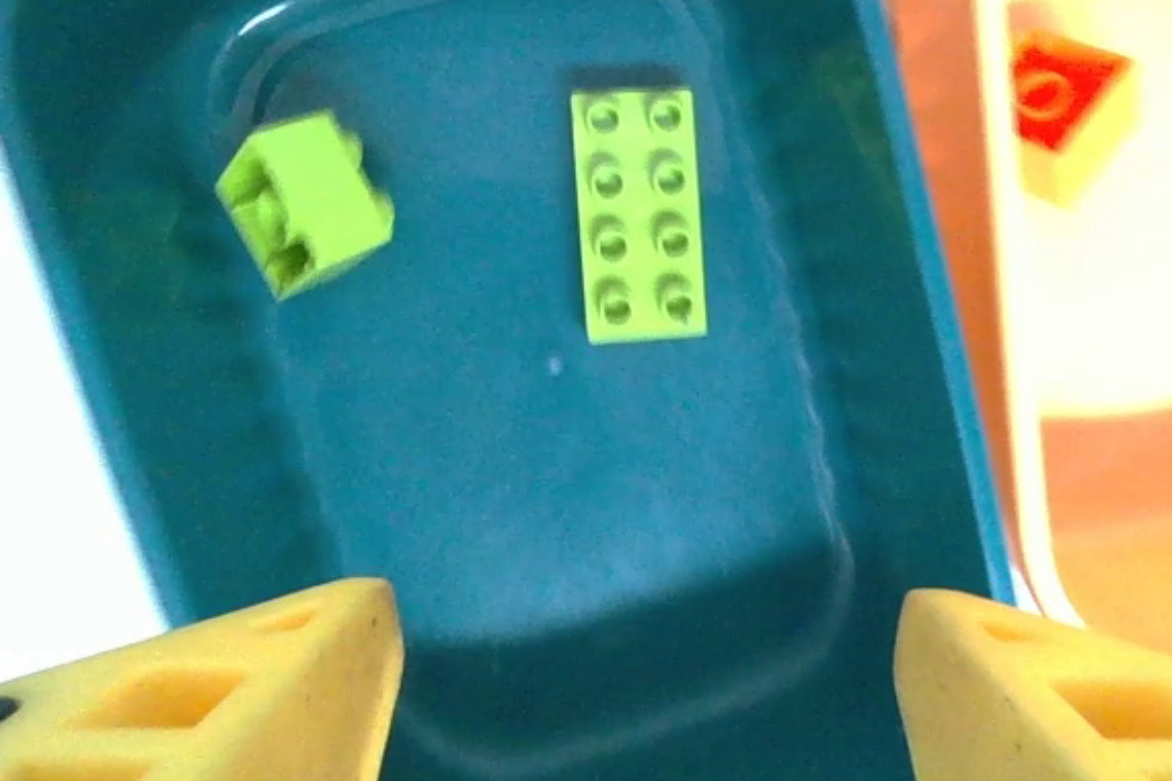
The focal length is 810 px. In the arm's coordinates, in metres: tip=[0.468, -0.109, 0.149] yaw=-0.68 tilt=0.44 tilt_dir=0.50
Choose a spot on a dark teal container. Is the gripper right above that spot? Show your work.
Dark teal container: pixel (126, 241)
Where the gripper would land: (567, 432)
Offset right in the picture ≈ -0.092 m
Offset up in the picture ≈ 0.049 m
Picture right, in the arm's axes = (cos(yaw), sin(yaw)) = (cos(-0.68), sin(-0.68)) = (0.778, -0.629)
Picture up, in the arm's axes = (-sin(yaw), cos(yaw)) = (0.629, 0.778)
Move = offset right × picture right + offset up × picture up = -0.092 × (0.778, -0.629) + 0.049 × (0.629, 0.778) = (-0.041, 0.096) m
Goal = tip + move = (0.468, -0.109) + (-0.041, 0.096) = (0.427, -0.013) m
Distance to move = √((-0.041)² + 0.096²) = 0.104 m
Lined up (within 0.02 m)? 0.104 ≥ 0.02, so no
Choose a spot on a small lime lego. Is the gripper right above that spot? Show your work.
Small lime lego: pixel (307, 204)
Where the gripper would land: (567, 432)
Offset right in the picture ≈ -0.059 m
Offset up in the picture ≈ 0.057 m
Picture right, in the arm's axes = (cos(yaw), sin(yaw)) = (cos(-0.68), sin(-0.68)) = (0.778, -0.629)
Picture up, in the arm's axes = (-sin(yaw), cos(yaw)) = (0.629, 0.778)
Move = offset right × picture right + offset up × picture up = -0.059 × (0.778, -0.629) + 0.057 × (0.629, 0.778) = (-0.010, 0.081) m
Goal = tip + move = (0.468, -0.109) + (-0.010, 0.081) = (0.458, -0.028) m
Distance to move = √((-0.010)² + 0.081²) = 0.082 m
Lined up (within 0.02 m)? 0.082 ≥ 0.02, so no
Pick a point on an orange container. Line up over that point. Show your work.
Orange container: pixel (1150, 428)
Where the gripper would land: (567, 432)
Offset right in the picture ≈ 0.177 m
Offset up in the picture ≈ -0.003 m
Picture right, in the arm's axes = (cos(yaw), sin(yaw)) = (cos(-0.68), sin(-0.68)) = (0.778, -0.629)
Picture up, in the arm's axes = (-sin(yaw), cos(yaw)) = (0.629, 0.778)
Move = offset right × picture right + offset up × picture up = 0.177 × (0.778, -0.629) + (-0.003) × (0.629, 0.778) = (0.136, -0.114) m
Goal = tip + move = (0.468, -0.109) + (0.136, -0.114) = (0.604, -0.223) m
Distance to move = √(0.136² + (-0.114)²) = 0.177 m
Lined up before moving (within 0.02 m)? 0.177 ≥ 0.02, so no
